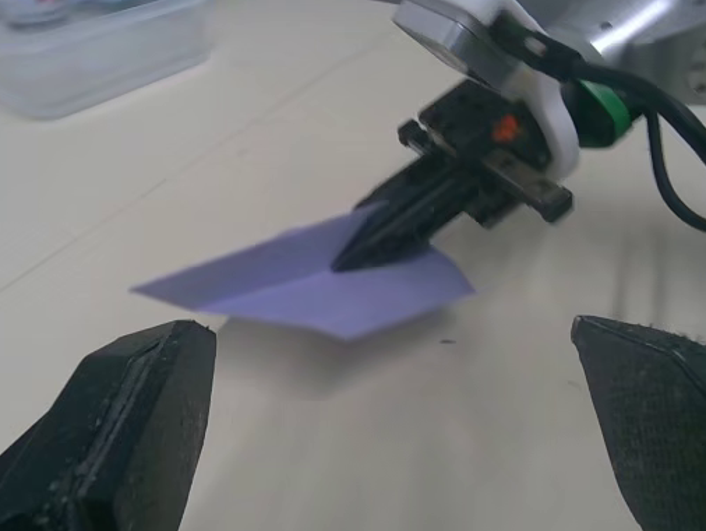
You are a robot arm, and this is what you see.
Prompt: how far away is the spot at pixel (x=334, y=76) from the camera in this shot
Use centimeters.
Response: 50.9 cm

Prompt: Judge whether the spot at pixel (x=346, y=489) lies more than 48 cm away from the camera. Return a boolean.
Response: false

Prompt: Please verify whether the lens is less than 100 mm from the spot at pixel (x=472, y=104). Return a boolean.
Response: false

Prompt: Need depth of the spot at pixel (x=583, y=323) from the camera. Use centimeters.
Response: 9.9 cm

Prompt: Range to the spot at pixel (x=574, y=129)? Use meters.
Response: 0.230 m

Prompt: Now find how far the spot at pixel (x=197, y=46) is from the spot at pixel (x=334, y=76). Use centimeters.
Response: 13.1 cm

